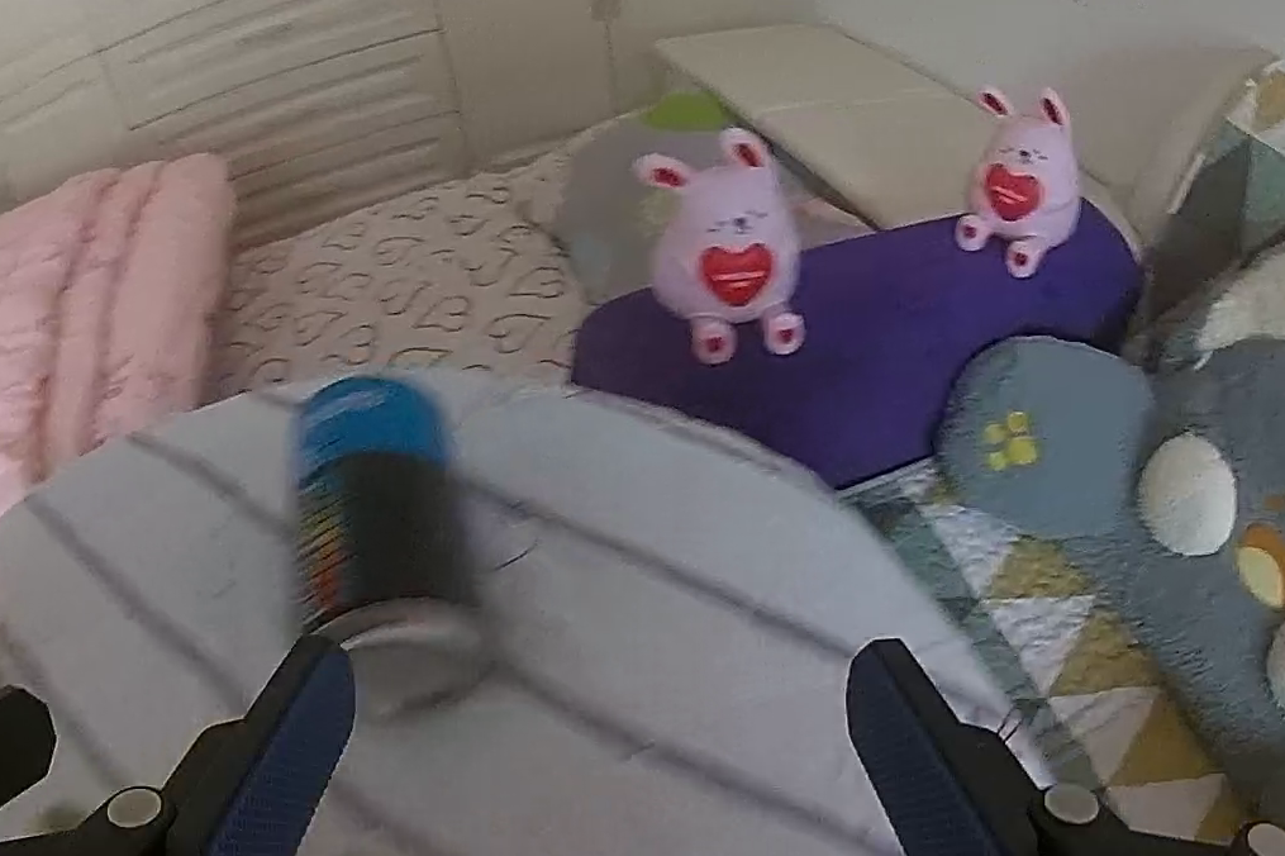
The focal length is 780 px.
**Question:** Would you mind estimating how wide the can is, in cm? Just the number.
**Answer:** 5.4

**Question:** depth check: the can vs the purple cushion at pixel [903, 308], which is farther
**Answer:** purple cushion

